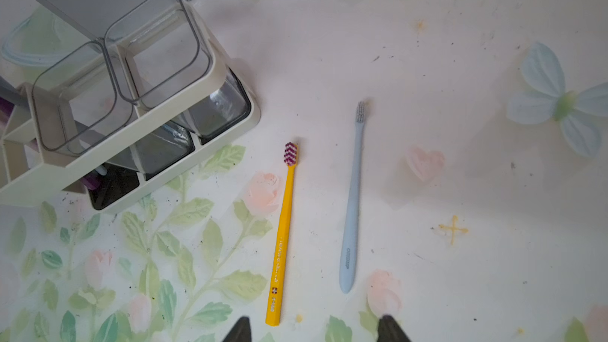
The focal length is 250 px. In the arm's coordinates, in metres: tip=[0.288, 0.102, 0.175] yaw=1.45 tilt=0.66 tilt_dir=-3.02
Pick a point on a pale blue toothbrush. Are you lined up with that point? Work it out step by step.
Pale blue toothbrush: pixel (347, 271)
Where the gripper would land, going straight down: (346, 266)
Gap right in the picture ~ 0.002 m
Gap up in the picture ~ -0.005 m
Picture right, in the arm's axes = (cos(yaw), sin(yaw)) = (cos(1.45), sin(1.45)) = (0.121, 0.993)
Picture up, in the arm's axes = (-sin(yaw), cos(yaw)) = (-0.993, 0.121)
Move = gap right * picture right + gap up * picture up = 0.002 * (0.121, 0.993) + (-0.005) * (-0.993, 0.121) = (0.005, 0.001) m
Target = tip + move = (0.288, 0.102) + (0.005, 0.001) = (0.293, 0.103) m
Distance to move = sqrt(0.005**2 + 0.001**2) = 0.005 m
Lined up (within 0.02 m)? 0.005 < 0.02, so yes
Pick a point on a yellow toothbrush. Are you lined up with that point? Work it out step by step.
Yellow toothbrush: pixel (292, 149)
Where the gripper would land, going straight down: (346, 266)
Gap right in the picture ~ -0.055 m
Gap up in the picture ~ 0.113 m
Picture right, in the arm's axes = (cos(yaw), sin(yaw)) = (cos(1.45), sin(1.45)) = (0.121, 0.993)
Picture up, in the arm's axes = (-sin(yaw), cos(yaw)) = (-0.993, 0.121)
Move = gap right * picture right + gap up * picture up = -0.055 * (0.121, 0.993) + 0.113 * (-0.993, 0.121) = (-0.119, -0.041) m
Target = tip + move = (0.288, 0.102) + (-0.119, -0.041) = (0.169, 0.061) m
Distance to move = sqrt((-0.119)**2 + (-0.041)**2) = 0.126 m
Lined up (within 0.02 m)? 0.126 >= 0.02, so no
